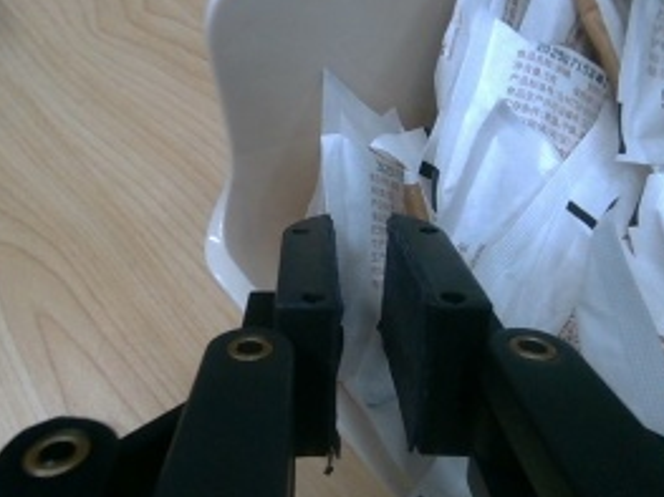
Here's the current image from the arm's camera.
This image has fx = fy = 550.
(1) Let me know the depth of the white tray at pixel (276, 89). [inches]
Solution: 4.6
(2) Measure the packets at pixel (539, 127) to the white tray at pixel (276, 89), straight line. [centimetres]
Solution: 5.6
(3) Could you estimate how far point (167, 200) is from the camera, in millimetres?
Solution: 206
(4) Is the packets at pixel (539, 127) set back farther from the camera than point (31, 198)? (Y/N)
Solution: N
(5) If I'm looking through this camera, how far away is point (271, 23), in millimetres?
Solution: 103
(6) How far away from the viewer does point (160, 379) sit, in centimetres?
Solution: 17.0
